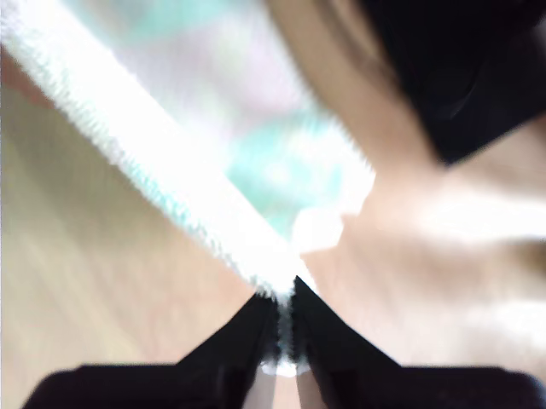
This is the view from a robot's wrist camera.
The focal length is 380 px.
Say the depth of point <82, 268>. ~8.7 inches
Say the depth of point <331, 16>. ~11.8 inches
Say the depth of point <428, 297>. ~11.8 inches
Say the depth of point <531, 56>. ~14.0 inches
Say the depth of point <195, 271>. ~9.5 inches
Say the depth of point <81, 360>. ~8.5 inches
